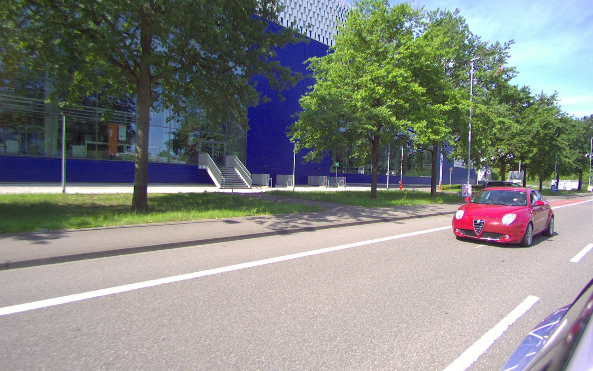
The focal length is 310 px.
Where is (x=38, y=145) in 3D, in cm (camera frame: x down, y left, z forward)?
(-242, 1732, 2087)

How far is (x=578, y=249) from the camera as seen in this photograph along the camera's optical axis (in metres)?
7.09

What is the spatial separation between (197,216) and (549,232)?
35.3 ft

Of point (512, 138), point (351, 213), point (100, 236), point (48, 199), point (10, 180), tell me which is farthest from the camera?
point (512, 138)

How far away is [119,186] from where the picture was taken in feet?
72.7

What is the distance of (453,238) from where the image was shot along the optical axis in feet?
27.4

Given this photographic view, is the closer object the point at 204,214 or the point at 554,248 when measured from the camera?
the point at 554,248

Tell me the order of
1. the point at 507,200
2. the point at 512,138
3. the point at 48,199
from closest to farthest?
the point at 507,200, the point at 48,199, the point at 512,138

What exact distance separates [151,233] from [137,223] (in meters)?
1.41

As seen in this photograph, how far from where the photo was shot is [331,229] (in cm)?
948

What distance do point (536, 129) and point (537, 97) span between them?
7293 mm

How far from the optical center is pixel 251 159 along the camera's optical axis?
31652 millimetres

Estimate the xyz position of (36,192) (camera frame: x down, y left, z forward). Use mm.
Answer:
(534, 13601, 16306)

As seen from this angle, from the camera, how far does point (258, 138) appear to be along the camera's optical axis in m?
32.2

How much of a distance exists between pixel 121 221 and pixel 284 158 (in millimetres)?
26292

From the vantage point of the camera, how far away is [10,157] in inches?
787

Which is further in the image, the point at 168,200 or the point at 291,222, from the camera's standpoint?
the point at 168,200

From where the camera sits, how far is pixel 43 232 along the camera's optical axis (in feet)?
23.1

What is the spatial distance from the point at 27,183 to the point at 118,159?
5.68 m

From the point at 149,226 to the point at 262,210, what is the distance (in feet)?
15.7

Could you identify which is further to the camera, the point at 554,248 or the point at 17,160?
the point at 17,160

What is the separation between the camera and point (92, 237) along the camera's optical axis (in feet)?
22.7

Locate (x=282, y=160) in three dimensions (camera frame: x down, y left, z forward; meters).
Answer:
(-2.26, 1.10, 34.25)
